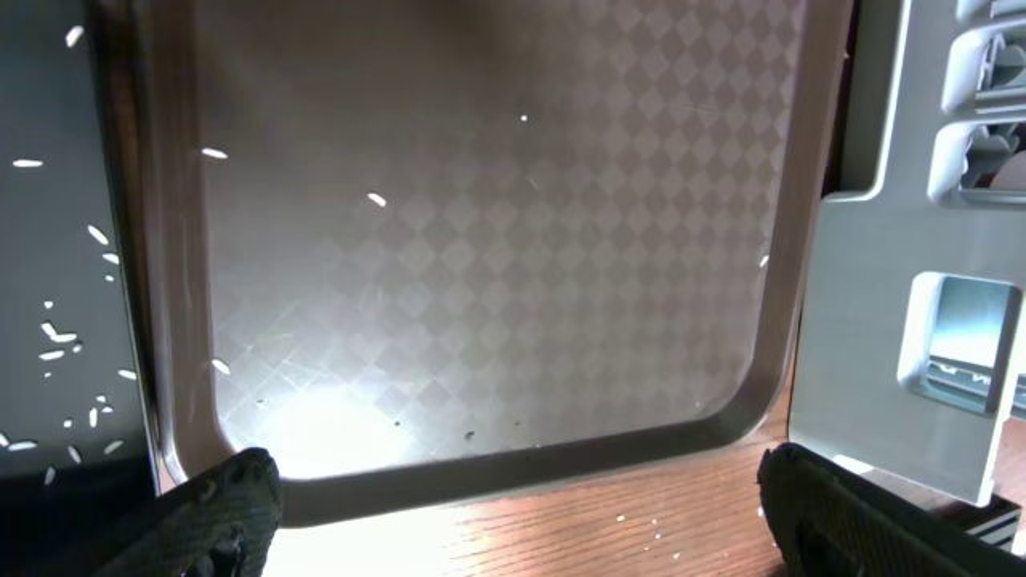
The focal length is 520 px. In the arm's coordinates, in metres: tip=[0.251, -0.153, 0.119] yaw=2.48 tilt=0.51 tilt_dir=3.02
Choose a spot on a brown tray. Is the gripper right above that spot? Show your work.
Brown tray: at (504, 334)
Where the gripper would land: (379, 315)
Gap right in the image ≈ 0.054 m
Gap up in the image ≈ -0.014 m
Image right, in the arm's axes = (cos(yaw), sin(yaw)) = (cos(2.48), sin(2.48)) = (-0.789, 0.614)
Image up, in the arm's axes = (-sin(yaw), cos(yaw)) = (-0.614, -0.789)
Move = gap right · image right + gap up · image up = 0.054 · (-0.789, 0.614) + (-0.014) · (-0.614, -0.789) = (-0.034, 0.044) m
Goal = tip + move = (0.251, -0.153) + (-0.034, 0.044) = (0.217, -0.109) m
Length of the move = √((-0.034)² + 0.044²) = 0.056 m
Lined up (within 0.02 m)? 0.056 ≥ 0.02, so no
